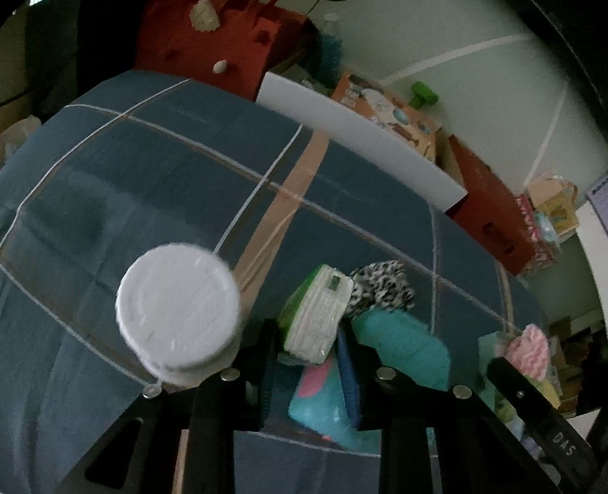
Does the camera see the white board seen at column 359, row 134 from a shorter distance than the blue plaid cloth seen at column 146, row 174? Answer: no
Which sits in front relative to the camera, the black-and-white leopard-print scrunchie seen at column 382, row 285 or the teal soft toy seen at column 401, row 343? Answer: The closer one is the teal soft toy.
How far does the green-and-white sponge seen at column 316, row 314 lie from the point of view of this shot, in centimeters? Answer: Roughly 11.6 cm from the viewpoint.
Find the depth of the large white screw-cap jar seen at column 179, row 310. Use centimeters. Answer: Its depth is about 8.3 cm.
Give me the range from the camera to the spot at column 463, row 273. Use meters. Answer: Approximately 0.333 m.
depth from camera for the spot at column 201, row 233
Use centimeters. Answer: Somewhere near 20.2 cm.
